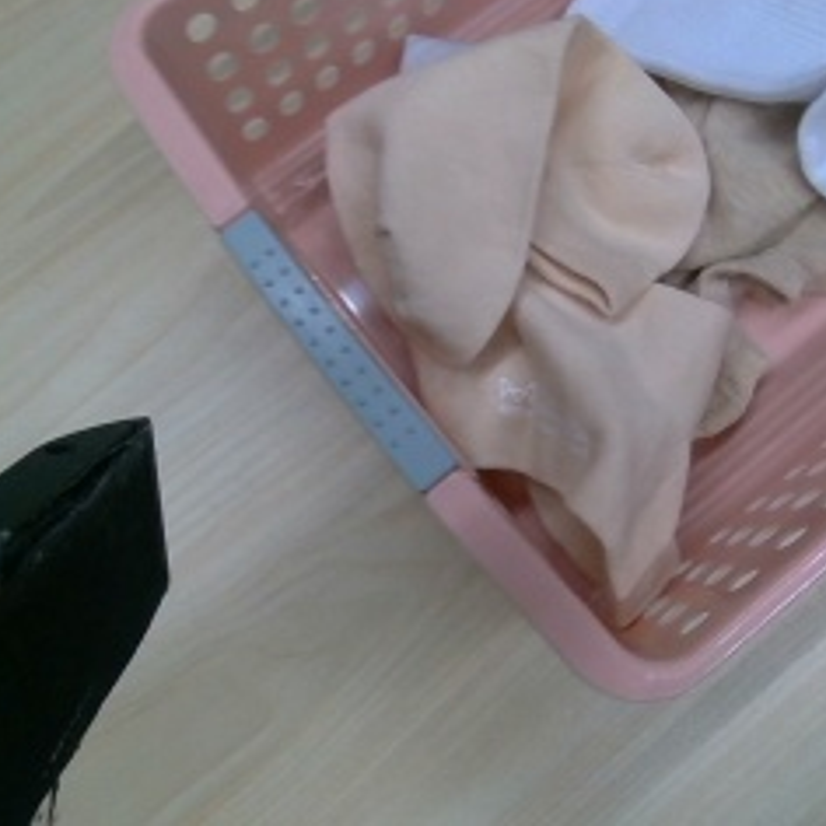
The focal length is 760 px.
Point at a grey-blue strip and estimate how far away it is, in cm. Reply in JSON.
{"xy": [404, 432], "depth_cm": 16.8}
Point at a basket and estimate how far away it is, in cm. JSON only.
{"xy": [190, 47], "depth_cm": 20.8}
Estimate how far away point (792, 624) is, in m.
0.238
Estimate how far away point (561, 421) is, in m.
0.201
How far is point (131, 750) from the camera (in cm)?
23.6
